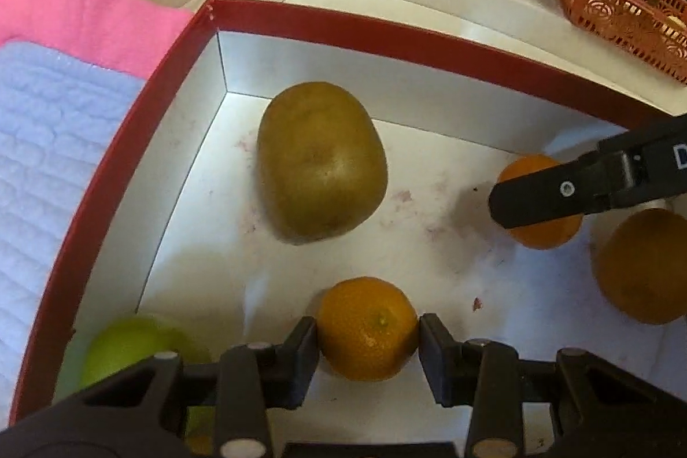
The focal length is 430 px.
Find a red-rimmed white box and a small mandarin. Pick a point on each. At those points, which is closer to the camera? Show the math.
Red-rimmed white box: pixel (402, 34), depth ≈ 18.2 cm
Small mandarin: pixel (367, 327), depth ≈ 13.2 cm
Comparison: 13.2 < 18.2
Answer: small mandarin
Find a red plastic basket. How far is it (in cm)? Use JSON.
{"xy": [639, 14], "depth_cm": 30.7}
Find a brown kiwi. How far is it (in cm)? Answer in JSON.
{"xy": [321, 162], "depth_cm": 16.1}
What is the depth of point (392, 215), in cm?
20.8
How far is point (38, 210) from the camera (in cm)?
18.3
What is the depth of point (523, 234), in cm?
17.0
